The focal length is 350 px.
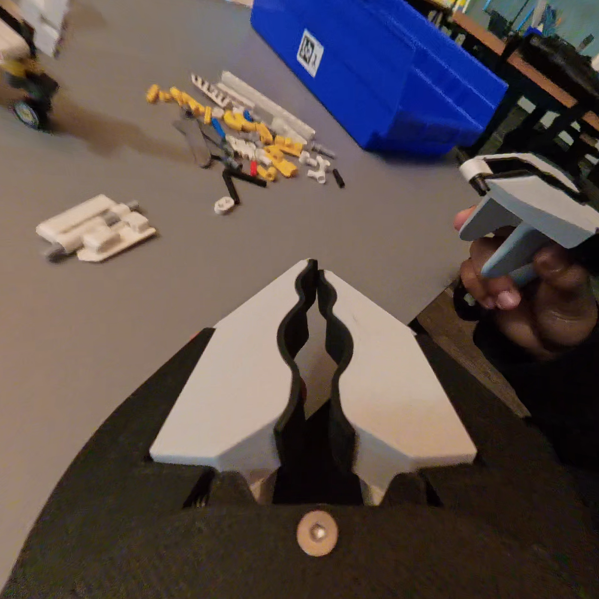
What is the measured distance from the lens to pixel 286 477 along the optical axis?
14.8 centimetres

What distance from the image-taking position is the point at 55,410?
0.131 meters

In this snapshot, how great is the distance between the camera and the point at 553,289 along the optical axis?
0.205m

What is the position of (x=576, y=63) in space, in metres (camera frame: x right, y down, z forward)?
(0.982, -0.839, 1.150)

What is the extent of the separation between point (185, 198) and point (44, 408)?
5.44 inches

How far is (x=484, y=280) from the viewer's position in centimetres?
23.5

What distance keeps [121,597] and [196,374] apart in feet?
0.139

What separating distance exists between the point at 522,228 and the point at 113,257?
0.209 meters

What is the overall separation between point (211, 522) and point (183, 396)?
0.101ft

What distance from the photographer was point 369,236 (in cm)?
27.8

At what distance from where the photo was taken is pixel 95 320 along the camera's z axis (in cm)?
15.6

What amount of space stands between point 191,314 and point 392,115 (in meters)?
0.281

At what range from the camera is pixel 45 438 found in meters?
0.125

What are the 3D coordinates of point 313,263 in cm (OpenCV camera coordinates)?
(0.6, -1.4, 13.4)

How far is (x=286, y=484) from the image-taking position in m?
0.146

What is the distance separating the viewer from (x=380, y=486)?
7.3 cm

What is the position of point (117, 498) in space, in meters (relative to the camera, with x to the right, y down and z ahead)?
(-0.030, 0.033, 0.060)

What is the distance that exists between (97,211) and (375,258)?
7.13 inches
